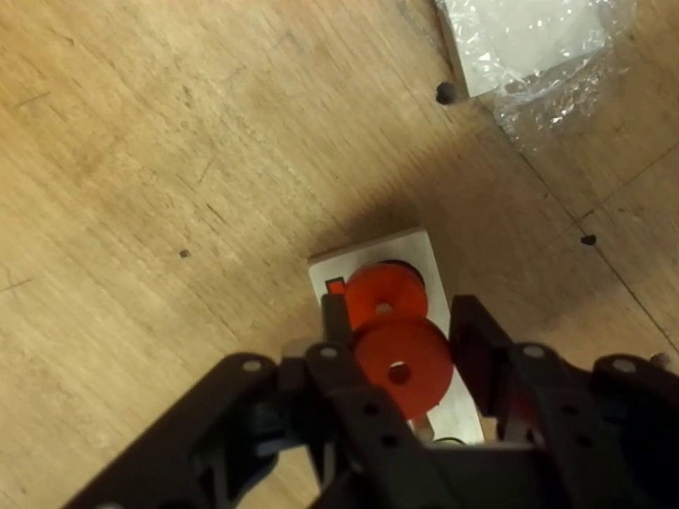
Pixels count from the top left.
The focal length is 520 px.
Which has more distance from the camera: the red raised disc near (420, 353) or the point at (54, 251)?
The point at (54, 251)
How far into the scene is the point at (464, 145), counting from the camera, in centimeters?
22.4 cm
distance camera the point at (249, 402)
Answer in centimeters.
10.7 cm
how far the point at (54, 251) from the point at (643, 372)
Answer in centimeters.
22.8 cm
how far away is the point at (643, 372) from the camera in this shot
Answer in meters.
0.120 m
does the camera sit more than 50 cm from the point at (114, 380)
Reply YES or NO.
NO
